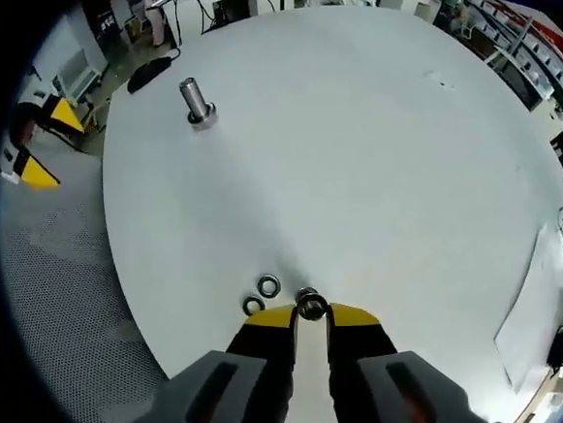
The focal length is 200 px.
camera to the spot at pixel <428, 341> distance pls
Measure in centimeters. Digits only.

12.9

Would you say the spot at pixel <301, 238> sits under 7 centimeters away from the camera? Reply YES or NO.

NO

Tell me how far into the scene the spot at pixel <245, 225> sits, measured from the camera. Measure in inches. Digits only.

7.2

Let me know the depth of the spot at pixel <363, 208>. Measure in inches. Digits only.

7.0

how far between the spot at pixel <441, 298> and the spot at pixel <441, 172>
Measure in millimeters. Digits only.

143

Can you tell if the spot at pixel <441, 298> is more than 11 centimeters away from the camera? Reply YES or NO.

YES

